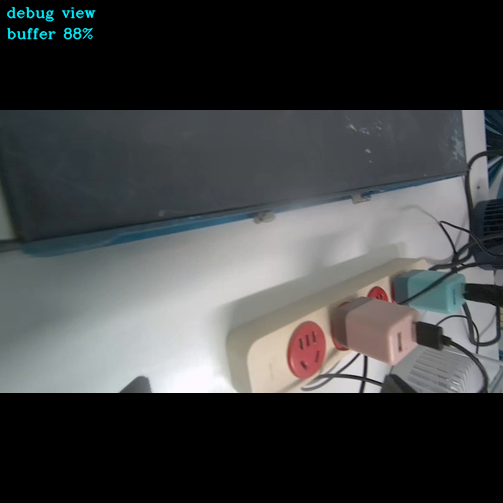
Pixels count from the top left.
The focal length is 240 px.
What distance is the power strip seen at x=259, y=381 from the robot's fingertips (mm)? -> 60
